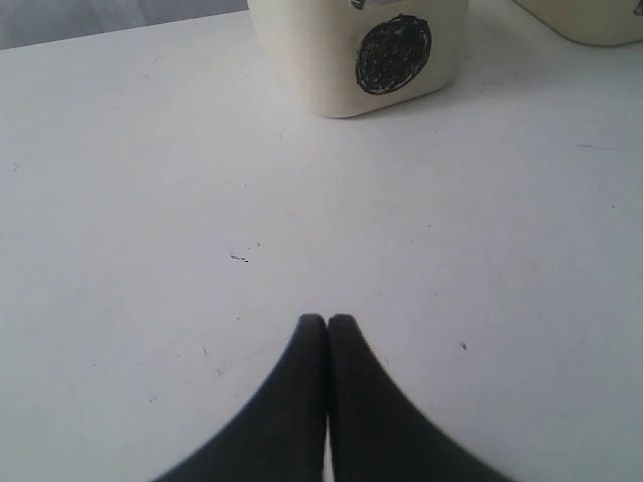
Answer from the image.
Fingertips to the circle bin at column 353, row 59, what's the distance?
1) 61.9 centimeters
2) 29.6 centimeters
2
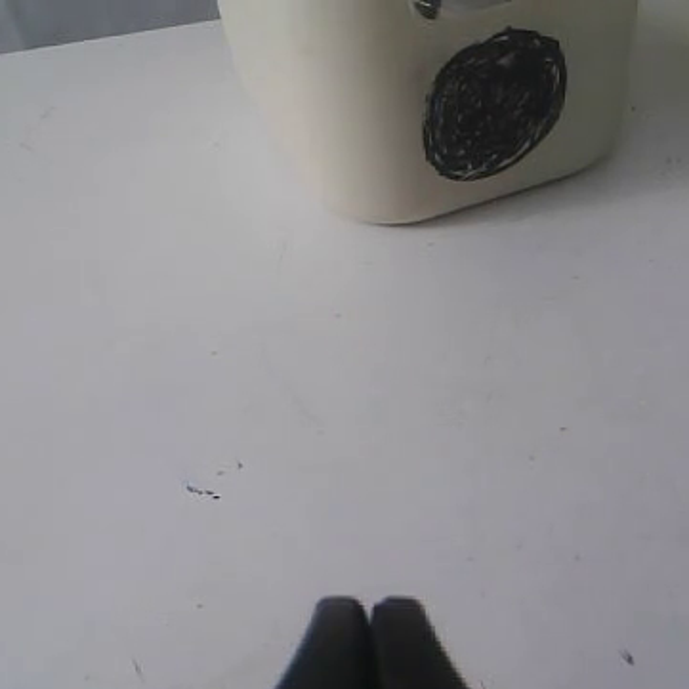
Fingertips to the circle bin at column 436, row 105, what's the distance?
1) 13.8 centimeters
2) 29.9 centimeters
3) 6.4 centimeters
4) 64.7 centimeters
2
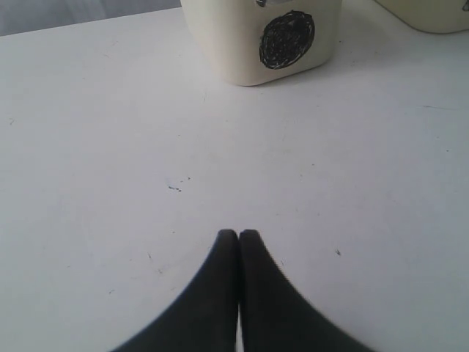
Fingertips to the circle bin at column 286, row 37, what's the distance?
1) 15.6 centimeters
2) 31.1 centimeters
2
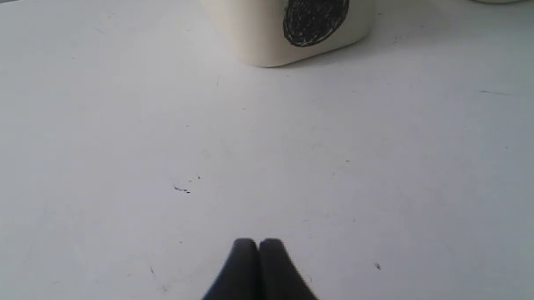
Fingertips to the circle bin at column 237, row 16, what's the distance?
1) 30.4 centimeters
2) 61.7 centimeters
1
